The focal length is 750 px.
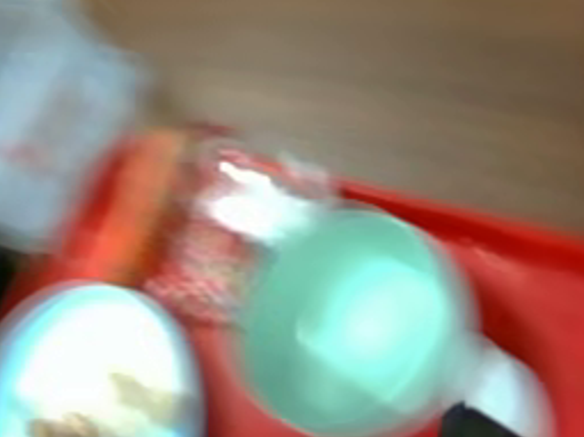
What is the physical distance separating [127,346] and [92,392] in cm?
3.8

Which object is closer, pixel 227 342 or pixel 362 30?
pixel 227 342

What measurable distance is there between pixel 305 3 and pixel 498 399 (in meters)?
0.296

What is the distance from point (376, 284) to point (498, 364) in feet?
0.251

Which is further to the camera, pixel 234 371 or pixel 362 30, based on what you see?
pixel 362 30

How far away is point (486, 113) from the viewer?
45.0cm

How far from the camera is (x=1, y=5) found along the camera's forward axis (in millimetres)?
549

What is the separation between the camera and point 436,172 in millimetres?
449

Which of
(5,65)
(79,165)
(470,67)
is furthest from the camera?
(5,65)

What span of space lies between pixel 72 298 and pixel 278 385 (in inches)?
6.68

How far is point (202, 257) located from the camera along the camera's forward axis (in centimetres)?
48.4

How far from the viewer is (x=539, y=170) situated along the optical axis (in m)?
0.427

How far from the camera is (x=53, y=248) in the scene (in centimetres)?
54.7

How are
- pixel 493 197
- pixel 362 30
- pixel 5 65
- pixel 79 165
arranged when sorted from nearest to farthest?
pixel 493 197 < pixel 362 30 < pixel 79 165 < pixel 5 65

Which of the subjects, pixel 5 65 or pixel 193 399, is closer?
pixel 193 399

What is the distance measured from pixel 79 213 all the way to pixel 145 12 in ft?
0.607

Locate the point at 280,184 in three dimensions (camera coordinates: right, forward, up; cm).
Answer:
(-0.9, 45.4, 2.1)

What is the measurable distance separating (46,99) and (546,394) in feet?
1.238

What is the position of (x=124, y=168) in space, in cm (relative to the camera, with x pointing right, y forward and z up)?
(-12.3, 53.7, 3.7)

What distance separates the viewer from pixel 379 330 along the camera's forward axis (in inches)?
16.70

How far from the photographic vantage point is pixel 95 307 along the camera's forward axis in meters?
0.497

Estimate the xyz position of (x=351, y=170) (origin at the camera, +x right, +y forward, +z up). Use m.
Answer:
(0.034, 0.473, 0.030)

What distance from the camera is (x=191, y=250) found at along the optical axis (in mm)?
489
